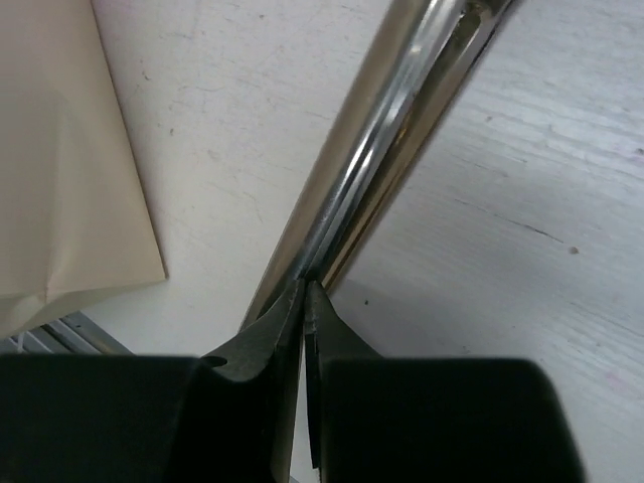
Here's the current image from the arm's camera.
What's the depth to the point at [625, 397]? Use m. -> approx. 0.128 meters
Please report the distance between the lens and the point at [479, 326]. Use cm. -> approx. 14.6 centimeters
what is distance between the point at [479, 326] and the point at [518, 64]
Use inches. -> approx. 3.6 inches
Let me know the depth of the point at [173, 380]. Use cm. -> approx. 3.9 centimeters
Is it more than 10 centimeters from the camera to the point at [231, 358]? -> no
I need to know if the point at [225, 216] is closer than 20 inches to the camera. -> yes
